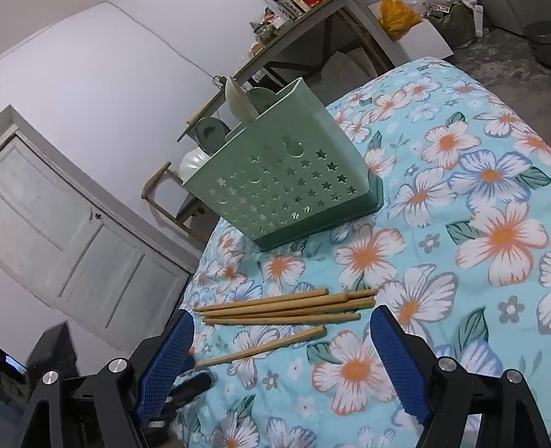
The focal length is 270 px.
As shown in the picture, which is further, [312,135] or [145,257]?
[145,257]

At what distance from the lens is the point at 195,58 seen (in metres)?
2.246

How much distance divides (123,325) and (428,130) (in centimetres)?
196.0

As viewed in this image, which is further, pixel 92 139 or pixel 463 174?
pixel 92 139

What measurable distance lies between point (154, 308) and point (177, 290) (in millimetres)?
238

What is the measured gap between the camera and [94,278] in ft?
4.890

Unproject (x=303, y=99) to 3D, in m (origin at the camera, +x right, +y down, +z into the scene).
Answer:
(0.023, -0.102, 0.200)

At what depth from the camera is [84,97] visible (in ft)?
4.772

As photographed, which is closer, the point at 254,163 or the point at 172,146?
the point at 254,163

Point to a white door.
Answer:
(46, 226)

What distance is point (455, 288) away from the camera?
139mm

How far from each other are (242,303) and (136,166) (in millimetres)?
1741

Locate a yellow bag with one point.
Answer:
[398, 16]

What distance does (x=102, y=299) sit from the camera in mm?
1488

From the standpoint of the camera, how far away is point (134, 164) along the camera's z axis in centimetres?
165.4

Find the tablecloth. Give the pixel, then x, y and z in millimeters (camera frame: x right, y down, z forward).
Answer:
[497,234], at (151, 4, 133)

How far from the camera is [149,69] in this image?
6.345 ft

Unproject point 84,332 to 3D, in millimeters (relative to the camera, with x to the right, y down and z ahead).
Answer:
(-1266, 682, 1298)

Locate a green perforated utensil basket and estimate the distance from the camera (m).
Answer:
(282, 183), 0.264 m

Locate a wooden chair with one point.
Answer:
[191, 208]

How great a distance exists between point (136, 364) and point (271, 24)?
5.018ft

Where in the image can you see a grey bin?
[548, 41]

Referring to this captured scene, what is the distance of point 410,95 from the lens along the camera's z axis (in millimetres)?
305
